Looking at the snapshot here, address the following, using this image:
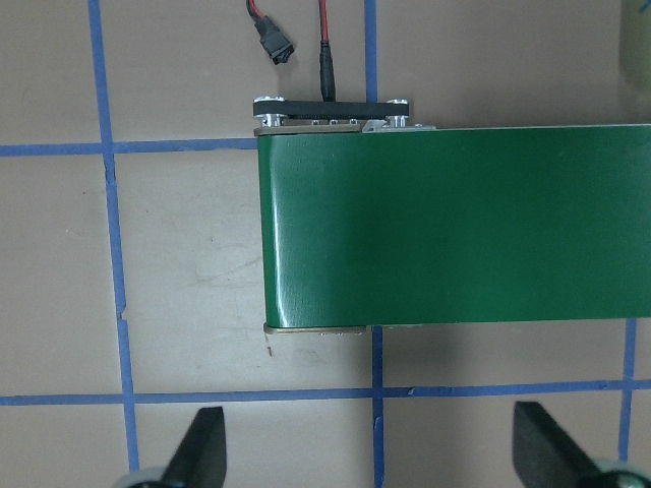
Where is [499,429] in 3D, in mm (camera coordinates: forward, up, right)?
(459, -179, 167)

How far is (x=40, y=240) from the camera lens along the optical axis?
0.435 meters

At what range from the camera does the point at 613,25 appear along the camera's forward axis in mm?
408

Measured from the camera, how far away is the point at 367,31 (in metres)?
0.409

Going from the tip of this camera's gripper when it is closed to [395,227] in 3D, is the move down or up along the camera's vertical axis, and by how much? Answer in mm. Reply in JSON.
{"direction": "up", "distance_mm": 72}

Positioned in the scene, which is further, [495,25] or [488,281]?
[495,25]

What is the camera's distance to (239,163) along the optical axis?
42.5 centimetres

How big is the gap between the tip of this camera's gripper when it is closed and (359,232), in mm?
212

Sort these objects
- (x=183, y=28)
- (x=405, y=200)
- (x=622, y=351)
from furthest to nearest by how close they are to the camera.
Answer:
(x=622, y=351) > (x=183, y=28) > (x=405, y=200)

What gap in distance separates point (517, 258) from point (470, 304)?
0.050 metres

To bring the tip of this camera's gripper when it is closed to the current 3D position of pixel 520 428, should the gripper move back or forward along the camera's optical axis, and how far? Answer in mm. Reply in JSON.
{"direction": "back", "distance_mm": 22}

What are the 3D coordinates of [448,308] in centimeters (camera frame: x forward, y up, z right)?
(36.6, -4.9, 9.3)

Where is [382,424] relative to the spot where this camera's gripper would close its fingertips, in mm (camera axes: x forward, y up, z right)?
(298, -116, 41)

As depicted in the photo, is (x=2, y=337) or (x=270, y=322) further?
(x=2, y=337)

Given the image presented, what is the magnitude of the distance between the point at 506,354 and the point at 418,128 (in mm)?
236

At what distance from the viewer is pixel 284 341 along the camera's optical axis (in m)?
0.448

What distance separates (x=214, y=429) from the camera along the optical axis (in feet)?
0.437

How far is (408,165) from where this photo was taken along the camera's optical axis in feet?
1.161

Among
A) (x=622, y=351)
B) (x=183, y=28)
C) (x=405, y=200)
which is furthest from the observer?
(x=622, y=351)

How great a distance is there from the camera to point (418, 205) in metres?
0.359

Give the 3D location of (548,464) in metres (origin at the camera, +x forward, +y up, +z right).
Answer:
(0.119, -0.055, 0.056)

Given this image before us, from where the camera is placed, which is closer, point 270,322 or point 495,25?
point 270,322

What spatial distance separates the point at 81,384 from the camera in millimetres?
454

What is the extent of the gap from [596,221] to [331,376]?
0.265 meters

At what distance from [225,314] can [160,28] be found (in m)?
0.260

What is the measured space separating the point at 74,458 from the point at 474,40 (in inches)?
21.47

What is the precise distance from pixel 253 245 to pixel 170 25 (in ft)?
0.670
